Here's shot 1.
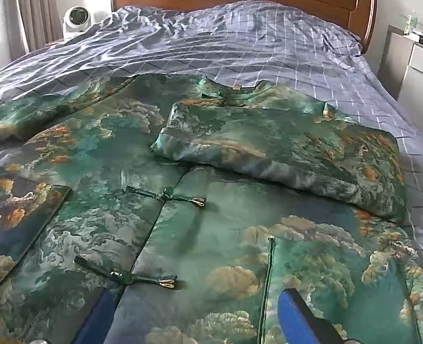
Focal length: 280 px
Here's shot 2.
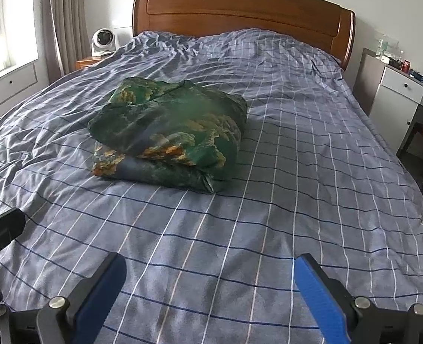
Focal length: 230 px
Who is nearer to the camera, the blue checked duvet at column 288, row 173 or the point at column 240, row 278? The point at column 240, row 278
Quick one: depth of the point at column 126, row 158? 394 mm
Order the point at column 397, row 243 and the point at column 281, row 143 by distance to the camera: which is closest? The point at column 397, row 243
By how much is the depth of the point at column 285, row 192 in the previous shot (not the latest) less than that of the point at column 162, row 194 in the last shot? 68 mm
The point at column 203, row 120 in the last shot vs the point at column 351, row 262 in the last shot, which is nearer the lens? The point at column 351, row 262 in the last shot
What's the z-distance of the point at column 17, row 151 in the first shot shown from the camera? 350 mm
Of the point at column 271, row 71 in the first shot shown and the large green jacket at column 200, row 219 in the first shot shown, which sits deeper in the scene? The point at column 271, row 71 in the first shot shown
